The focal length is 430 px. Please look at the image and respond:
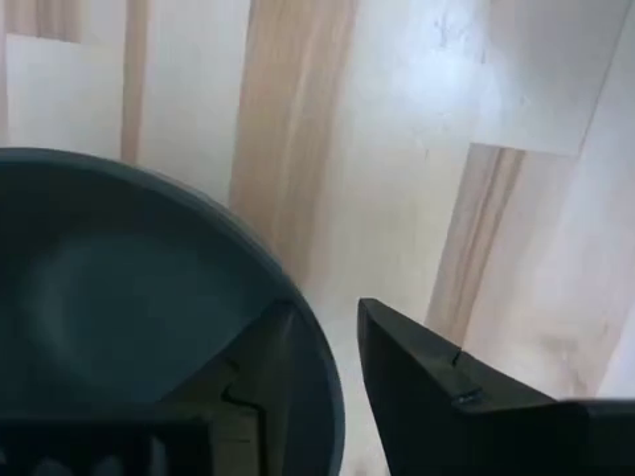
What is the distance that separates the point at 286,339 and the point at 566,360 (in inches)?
6.48

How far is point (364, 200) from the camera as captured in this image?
173 mm

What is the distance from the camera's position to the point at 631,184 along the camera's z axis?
17.9cm

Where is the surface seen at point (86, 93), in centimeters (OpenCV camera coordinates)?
(-8.7, -5.5, 15.4)

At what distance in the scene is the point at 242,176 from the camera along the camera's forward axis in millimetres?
167

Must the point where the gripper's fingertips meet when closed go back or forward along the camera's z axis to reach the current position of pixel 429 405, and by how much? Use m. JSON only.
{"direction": "back", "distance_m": 0.041}

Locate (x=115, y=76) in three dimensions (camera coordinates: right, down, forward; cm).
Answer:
(-7.5, -6.0, 15.3)

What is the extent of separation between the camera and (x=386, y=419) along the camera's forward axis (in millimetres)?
87

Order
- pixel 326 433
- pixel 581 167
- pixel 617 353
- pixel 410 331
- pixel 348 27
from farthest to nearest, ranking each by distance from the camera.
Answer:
1. pixel 617 353
2. pixel 581 167
3. pixel 348 27
4. pixel 326 433
5. pixel 410 331

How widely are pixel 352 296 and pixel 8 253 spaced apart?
129mm

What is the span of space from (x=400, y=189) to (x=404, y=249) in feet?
0.081

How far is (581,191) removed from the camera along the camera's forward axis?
0.178 metres

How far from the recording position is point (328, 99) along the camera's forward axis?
0.530 ft

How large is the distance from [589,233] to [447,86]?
85 millimetres

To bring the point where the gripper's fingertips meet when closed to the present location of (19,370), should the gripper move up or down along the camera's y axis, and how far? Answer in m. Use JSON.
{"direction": "down", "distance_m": 0.031}

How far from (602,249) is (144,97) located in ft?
0.634

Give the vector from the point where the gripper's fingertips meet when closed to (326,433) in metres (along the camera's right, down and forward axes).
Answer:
(0.001, 0.036, 0.012)

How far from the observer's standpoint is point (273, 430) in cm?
6.6

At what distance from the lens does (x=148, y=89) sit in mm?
156

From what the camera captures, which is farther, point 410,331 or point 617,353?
point 617,353

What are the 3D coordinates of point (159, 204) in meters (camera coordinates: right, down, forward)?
(-0.054, -0.011, 0.141)

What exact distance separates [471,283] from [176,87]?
142 mm

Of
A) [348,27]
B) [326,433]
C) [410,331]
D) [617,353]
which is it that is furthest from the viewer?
[617,353]

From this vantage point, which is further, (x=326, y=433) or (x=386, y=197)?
(x=386, y=197)

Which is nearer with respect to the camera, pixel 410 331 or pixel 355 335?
pixel 410 331

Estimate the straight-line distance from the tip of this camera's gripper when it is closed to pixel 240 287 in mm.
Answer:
53

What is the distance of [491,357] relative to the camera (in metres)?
0.196
